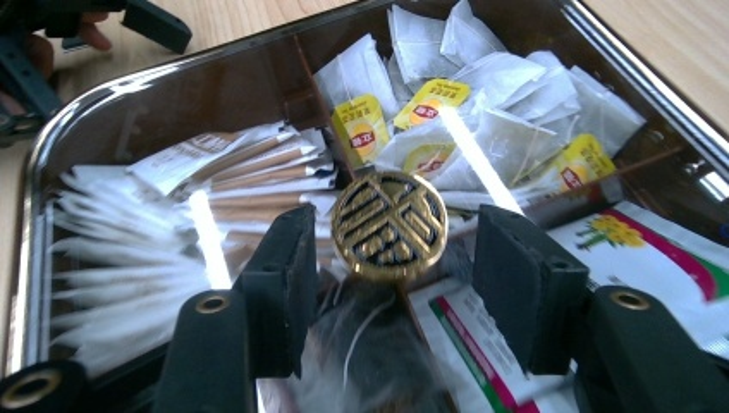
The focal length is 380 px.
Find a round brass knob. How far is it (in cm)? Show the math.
Pixel: (389, 226)
Edges: (330, 225), (447, 225)
Size in pixels = 447 - 330 = 117 px
Real size: about 3.3 cm
Distance = focal length * real size / size in pixels = 380 * 3.3 / 117 = 10.7 cm
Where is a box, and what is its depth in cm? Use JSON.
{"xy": [104, 95], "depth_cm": 17.0}
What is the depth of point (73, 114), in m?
0.17
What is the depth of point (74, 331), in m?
0.13
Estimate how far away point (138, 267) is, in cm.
14.0
